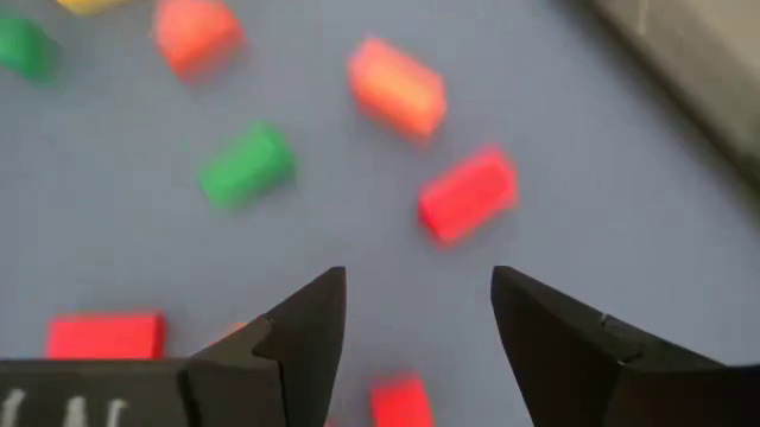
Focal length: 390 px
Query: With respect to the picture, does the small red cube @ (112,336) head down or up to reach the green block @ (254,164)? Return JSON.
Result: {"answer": "up"}
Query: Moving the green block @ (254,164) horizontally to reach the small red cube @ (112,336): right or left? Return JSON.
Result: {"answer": "left"}
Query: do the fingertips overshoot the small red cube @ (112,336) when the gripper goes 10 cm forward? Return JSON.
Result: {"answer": true}
